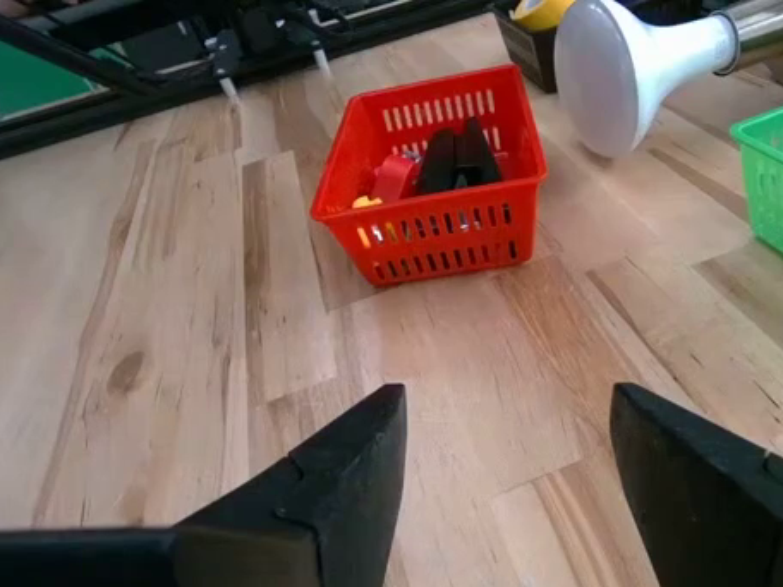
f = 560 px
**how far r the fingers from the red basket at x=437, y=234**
18.4 cm

